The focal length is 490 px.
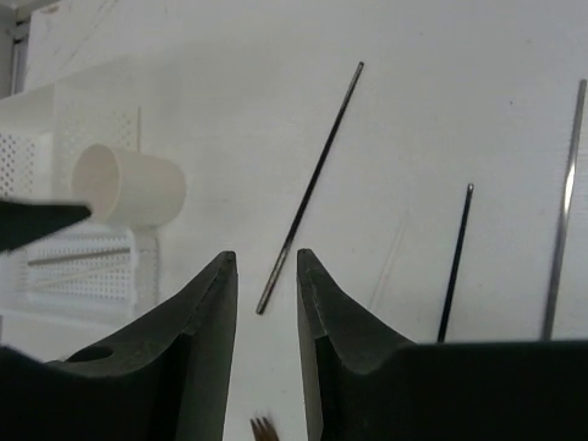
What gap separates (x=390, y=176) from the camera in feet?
1.202

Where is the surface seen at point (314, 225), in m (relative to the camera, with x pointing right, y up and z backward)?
(0.017, -0.004, -0.401)

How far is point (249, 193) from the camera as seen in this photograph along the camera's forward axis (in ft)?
1.439

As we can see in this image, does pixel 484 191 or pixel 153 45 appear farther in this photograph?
pixel 153 45

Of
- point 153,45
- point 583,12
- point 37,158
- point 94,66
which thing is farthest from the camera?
point 37,158

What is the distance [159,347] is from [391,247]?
30.1cm

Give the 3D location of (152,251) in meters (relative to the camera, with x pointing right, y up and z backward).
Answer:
(-0.144, -0.031, -0.490)

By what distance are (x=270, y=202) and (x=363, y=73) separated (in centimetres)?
13.4

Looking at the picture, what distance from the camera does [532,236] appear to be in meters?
0.312

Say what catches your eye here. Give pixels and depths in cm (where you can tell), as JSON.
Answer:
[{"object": "cup", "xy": [128, 185], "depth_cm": 42.2}, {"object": "tray", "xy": [73, 274], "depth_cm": 57.1}, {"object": "box", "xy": [49, 133]}]

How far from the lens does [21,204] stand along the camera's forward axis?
0.278 metres

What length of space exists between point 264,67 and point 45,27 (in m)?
0.405

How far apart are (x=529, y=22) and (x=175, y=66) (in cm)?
34.0

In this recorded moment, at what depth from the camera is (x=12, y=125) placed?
593mm

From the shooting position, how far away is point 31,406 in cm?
3.9

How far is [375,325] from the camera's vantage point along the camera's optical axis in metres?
0.088

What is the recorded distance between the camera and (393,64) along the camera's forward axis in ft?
1.213
